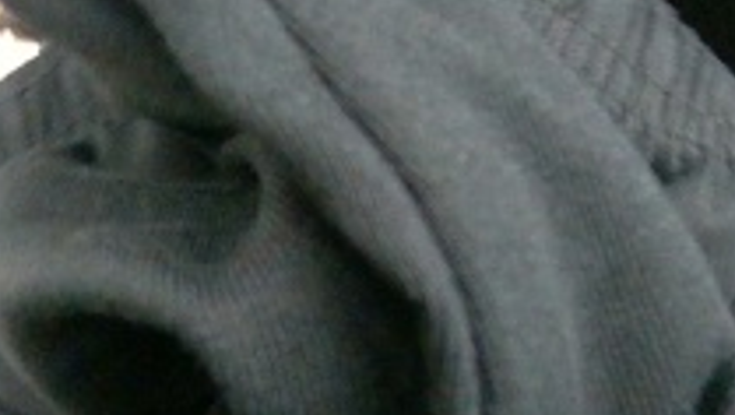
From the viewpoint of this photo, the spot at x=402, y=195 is 6.3 cm away.
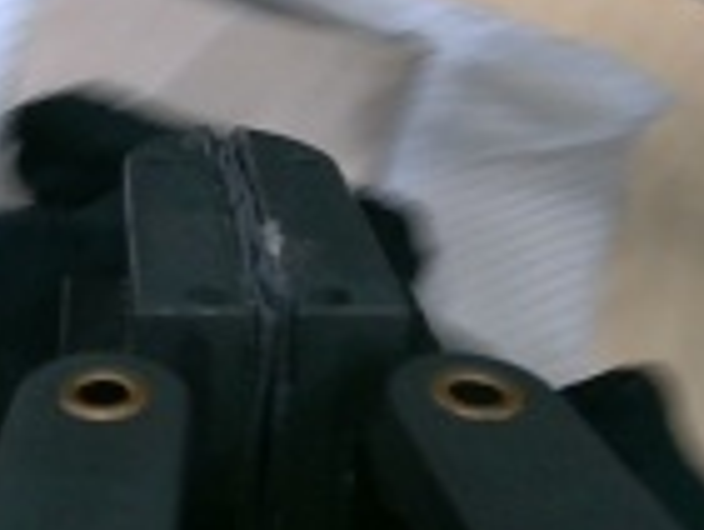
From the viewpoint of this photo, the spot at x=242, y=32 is 41.8 cm away.
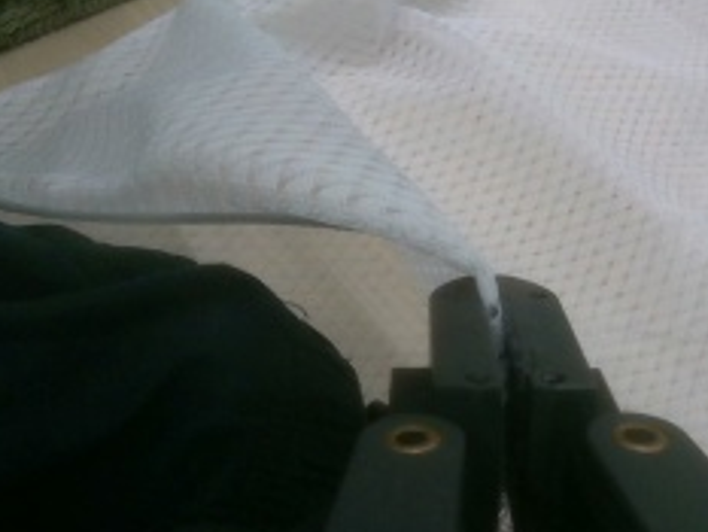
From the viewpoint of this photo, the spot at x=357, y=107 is 26.2 cm away.
